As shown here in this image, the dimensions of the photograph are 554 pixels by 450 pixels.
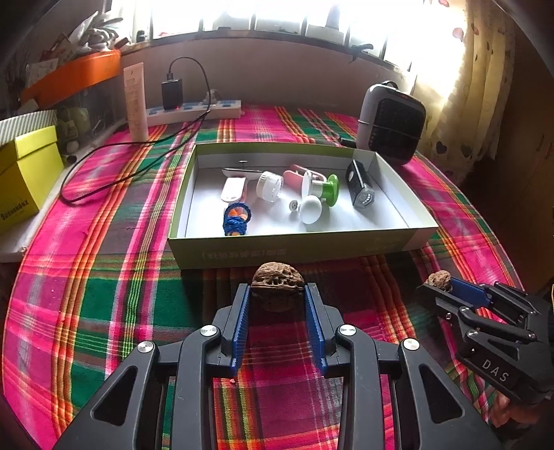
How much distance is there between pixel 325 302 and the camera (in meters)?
0.148

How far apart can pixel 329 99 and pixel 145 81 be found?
0.530 meters

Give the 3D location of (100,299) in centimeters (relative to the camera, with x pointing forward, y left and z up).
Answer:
(12.1, 14.1, -5.1)

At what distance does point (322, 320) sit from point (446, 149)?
851 mm

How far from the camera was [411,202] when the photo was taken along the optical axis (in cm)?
20.8

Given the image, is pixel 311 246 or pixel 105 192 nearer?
pixel 311 246

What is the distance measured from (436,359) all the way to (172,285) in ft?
0.720

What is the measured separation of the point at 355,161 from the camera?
24.4 centimetres

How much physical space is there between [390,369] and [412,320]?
10.9 cm

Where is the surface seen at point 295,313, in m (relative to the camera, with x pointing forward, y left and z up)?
(0.141, -0.013, -0.055)

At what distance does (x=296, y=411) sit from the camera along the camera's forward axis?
95 millimetres

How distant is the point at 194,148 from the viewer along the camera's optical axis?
21.2 centimetres

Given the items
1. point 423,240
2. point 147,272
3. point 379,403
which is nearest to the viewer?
point 379,403

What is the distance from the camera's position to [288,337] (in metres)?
0.129

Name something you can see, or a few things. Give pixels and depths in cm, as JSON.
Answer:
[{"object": "shallow box", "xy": [298, 248], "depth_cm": 15.1}, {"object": "green-and-white spool", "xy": [324, 189], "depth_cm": 20.1}, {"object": "brown walnut", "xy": [277, 282], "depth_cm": 11.4}, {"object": "pale tube", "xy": [136, 100], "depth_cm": 23.9}, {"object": "bike light", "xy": [360, 185], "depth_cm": 21.1}, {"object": "white jar", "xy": [270, 185], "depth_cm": 19.6}]

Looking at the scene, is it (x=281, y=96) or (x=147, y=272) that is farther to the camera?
(x=281, y=96)

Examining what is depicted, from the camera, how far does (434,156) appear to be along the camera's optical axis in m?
0.602

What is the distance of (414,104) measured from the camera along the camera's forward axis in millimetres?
243
